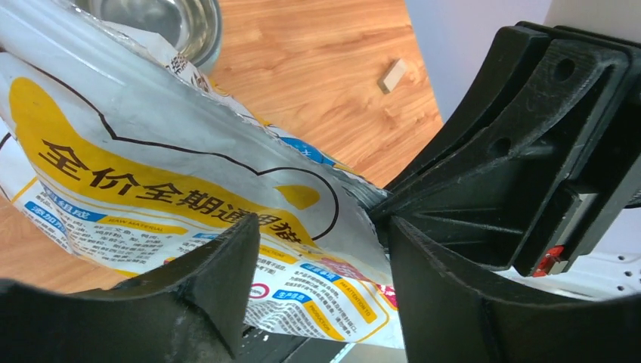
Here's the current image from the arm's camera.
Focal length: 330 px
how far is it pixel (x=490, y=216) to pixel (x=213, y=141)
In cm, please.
Estimated: 12.7 cm.
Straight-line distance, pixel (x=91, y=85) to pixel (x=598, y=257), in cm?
Around 48.6 cm.
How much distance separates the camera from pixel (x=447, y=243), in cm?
It's about 16.2 cm away.
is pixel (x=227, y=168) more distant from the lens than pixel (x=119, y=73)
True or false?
True
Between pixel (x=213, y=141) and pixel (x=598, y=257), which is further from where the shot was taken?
Pixel (x=598, y=257).
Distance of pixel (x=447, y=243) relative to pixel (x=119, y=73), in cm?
It's about 15.2 cm.
